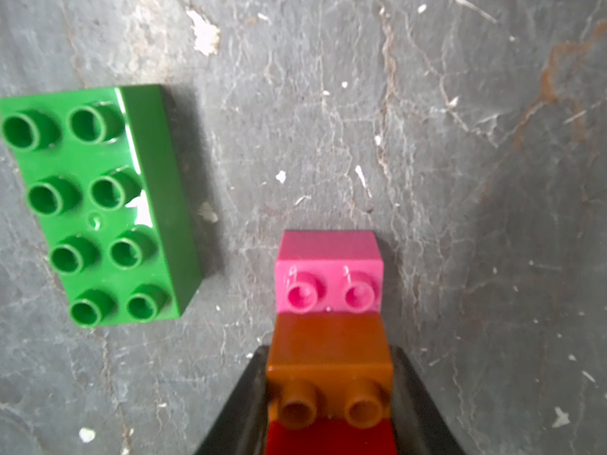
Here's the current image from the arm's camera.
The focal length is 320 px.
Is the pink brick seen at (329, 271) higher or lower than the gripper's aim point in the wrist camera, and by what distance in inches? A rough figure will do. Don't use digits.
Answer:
One inch up
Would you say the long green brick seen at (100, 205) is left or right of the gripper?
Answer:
Left
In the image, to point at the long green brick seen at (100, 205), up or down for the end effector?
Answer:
Up
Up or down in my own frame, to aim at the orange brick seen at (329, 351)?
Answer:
Up
